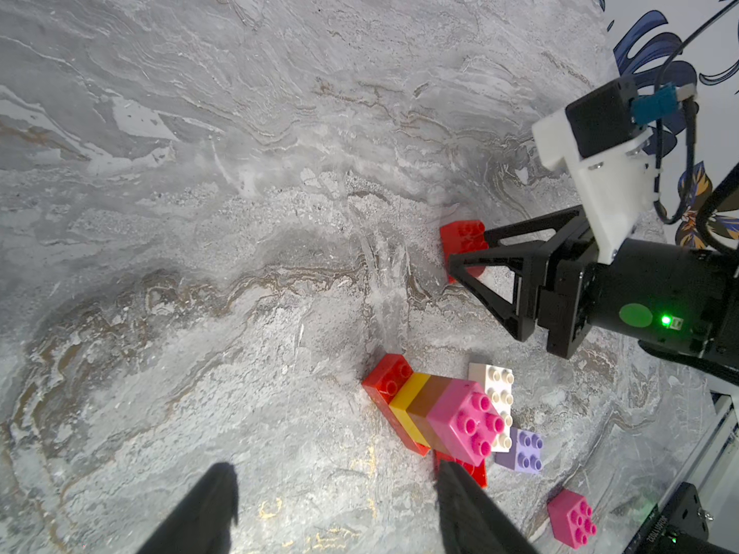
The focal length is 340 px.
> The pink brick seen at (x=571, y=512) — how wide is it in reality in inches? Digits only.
1.5
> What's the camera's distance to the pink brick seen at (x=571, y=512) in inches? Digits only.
12.3
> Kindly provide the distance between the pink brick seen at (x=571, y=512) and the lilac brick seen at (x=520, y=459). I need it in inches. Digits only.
3.5
